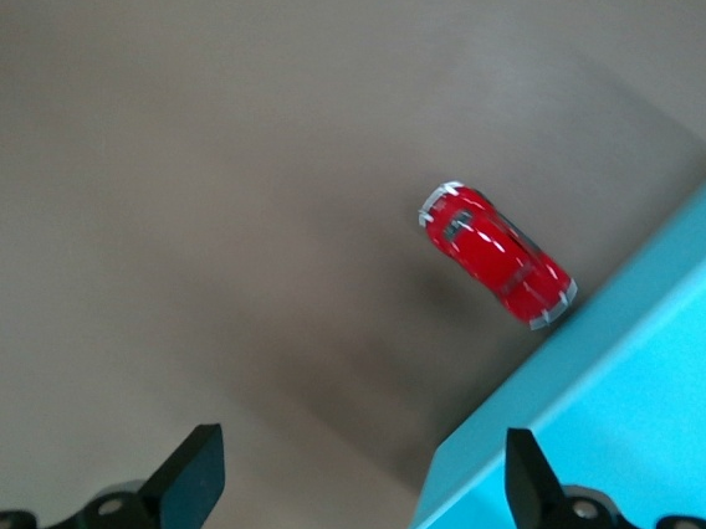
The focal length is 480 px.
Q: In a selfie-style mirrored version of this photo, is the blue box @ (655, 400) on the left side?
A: yes
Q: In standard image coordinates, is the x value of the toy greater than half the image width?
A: yes
